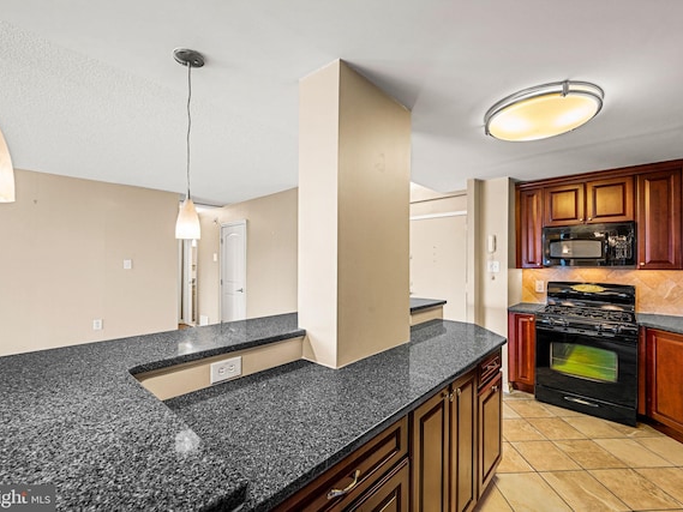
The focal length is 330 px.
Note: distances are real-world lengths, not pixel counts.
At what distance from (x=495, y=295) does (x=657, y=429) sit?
163 centimetres

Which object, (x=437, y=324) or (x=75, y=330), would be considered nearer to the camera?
(x=437, y=324)

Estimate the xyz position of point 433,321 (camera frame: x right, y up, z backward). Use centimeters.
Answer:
(72, -51, -252)

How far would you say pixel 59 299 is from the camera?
4013 mm

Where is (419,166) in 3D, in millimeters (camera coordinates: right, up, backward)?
(729, 832, -3013)

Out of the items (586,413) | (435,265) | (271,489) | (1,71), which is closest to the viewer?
(271,489)

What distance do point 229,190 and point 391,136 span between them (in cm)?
340

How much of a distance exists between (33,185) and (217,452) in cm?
454

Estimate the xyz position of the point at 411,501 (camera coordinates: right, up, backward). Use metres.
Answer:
(0.26, -0.90, -1.20)

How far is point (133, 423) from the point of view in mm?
798

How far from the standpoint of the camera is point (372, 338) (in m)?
1.67

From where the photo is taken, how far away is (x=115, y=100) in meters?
2.11

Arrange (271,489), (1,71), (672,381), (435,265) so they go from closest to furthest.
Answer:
(271,489)
(1,71)
(672,381)
(435,265)

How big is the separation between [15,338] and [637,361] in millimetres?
6095

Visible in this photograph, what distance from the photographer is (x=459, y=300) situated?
3.89m

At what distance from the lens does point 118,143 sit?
289 centimetres

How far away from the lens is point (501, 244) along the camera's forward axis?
3.41m

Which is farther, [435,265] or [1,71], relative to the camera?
[435,265]

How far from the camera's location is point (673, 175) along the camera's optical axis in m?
2.65

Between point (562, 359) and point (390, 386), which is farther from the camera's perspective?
point (562, 359)

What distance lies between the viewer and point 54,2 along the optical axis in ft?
3.92

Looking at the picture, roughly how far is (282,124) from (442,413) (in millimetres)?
1945

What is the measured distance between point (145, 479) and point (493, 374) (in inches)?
72.3
